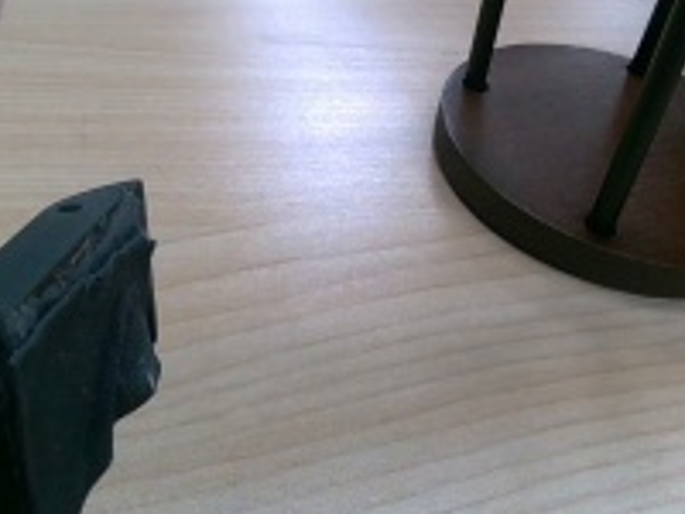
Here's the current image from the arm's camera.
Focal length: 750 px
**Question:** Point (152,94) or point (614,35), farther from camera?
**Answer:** Point (614,35) is further.

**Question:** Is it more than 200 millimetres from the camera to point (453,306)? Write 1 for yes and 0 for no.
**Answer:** 0

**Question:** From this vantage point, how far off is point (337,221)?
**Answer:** Depth: 187 millimetres.

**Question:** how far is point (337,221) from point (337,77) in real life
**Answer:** Around 71 millimetres.

